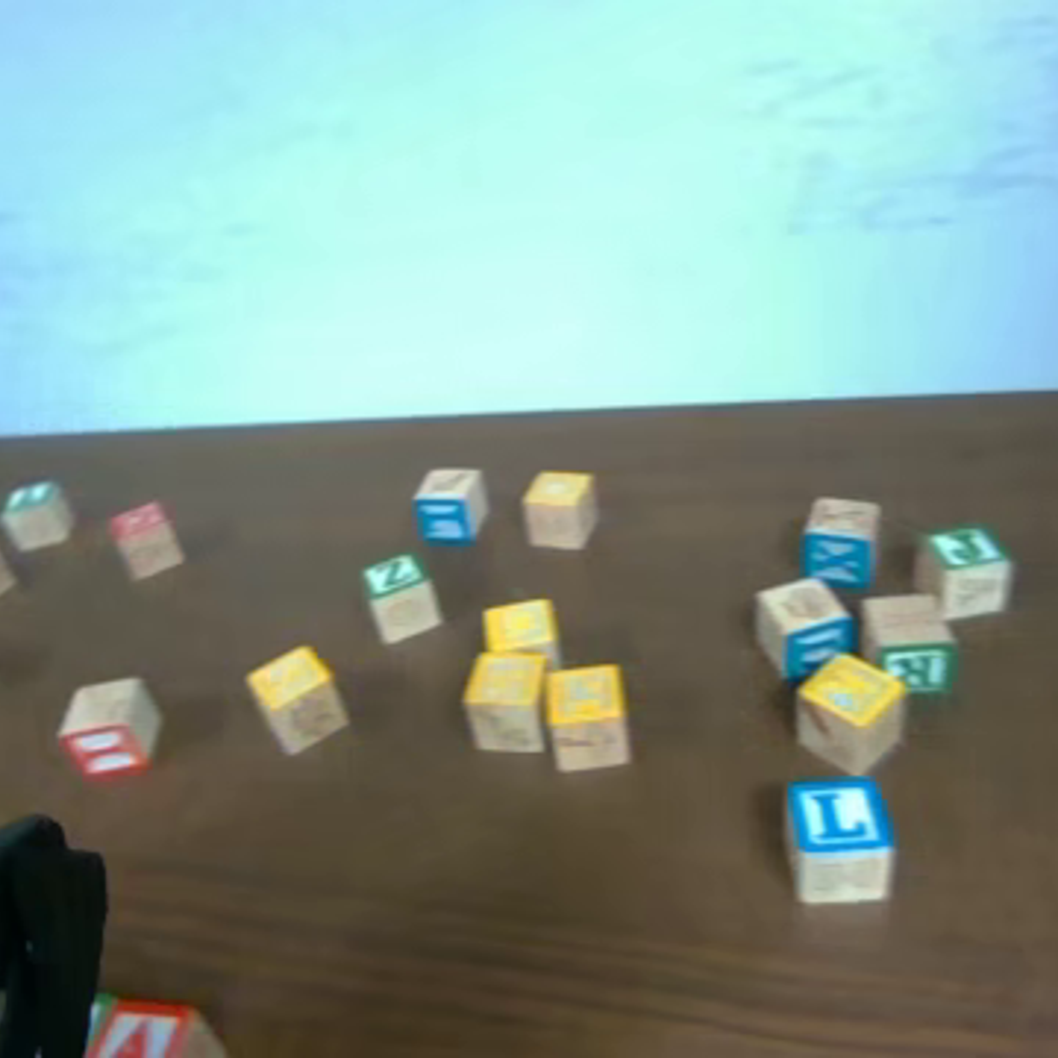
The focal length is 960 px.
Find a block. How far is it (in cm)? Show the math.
Pixel: (836, 806)
Opposite edges: (840, 780), (840, 900)
Span in pixels = 900 - 780 = 120 px
True span ~ 4.2 cm
Distance from the camera = focal length * true span / span in pixels = 960 * 4.2 / 120 = 33.6 cm
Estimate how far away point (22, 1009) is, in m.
0.081
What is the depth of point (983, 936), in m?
0.322
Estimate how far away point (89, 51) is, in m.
0.578
